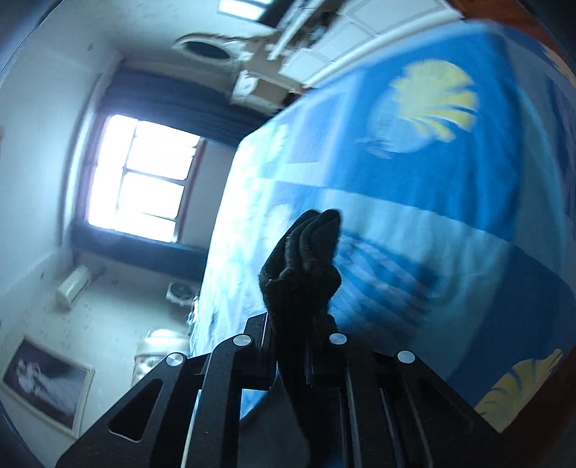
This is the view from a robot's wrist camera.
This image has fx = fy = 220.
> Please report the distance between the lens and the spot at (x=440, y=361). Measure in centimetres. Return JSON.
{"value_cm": 12}
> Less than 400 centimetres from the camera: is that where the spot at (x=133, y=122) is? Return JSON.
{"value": true}
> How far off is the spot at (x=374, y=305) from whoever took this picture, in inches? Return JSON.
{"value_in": 8}
